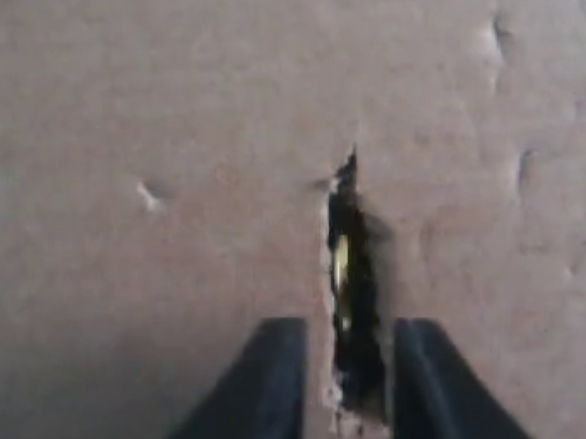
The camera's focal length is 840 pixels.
the point at (230, 186) depth beyond the point at (412, 345) - 29 millimetres
camera depth of the point at (124, 120) - 133 millimetres
depth of the point at (127, 131) - 134 millimetres
sensor-to-point at (143, 230) distance - 136 millimetres
